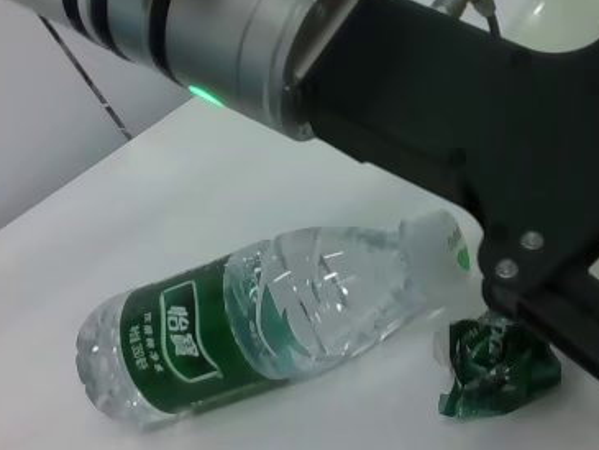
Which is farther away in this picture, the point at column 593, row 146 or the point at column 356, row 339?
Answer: Looks like the point at column 356, row 339.
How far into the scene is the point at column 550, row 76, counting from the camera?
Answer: The point at column 550, row 76 sits about 25.8 centimeters away.
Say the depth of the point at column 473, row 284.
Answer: Estimated at 42.9 centimeters.
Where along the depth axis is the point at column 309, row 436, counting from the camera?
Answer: Somewhere near 40.7 centimeters.
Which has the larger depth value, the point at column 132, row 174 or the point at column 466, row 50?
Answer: I think the point at column 132, row 174.
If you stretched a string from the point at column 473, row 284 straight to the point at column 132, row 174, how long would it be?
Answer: 41.7 centimeters
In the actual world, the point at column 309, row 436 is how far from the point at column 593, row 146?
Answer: Roughly 20.4 centimeters in a straight line.
